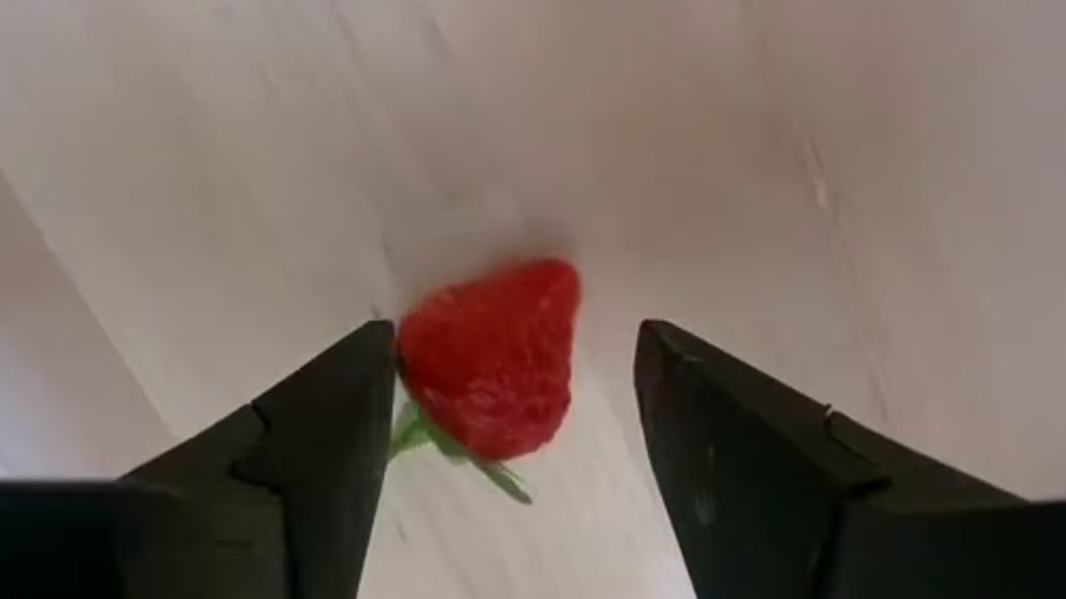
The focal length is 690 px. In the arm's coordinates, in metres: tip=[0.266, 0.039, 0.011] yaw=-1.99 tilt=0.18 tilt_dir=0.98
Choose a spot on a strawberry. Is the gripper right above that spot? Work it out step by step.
Strawberry: pixel (493, 360)
Going straight down, the gripper lands at: (526, 331)
Error right in the picture ~ -0.006 m
Error up in the picture ~ -0.005 m
Picture right, in the arm's axes = (cos(yaw), sin(yaw)) = (cos(-1.99), sin(-1.99)) = (-0.407, -0.913)
Picture up, in the arm's axes = (-sin(yaw), cos(yaw)) = (0.913, -0.407)
Move = error right * picture right + error up * picture up = -0.006 * (-0.407, -0.913) + (-0.005) * (0.913, -0.407) = (-0.002, 0.008) m
New position = tip + move = (0.266, 0.039) + (-0.002, 0.008) = (0.264, 0.047) m
Length of the move = sqrt((-0.002)**2 + 0.008**2) = 0.008 m
Lined up (within 0.02 m)? 0.008 < 0.02, so yes
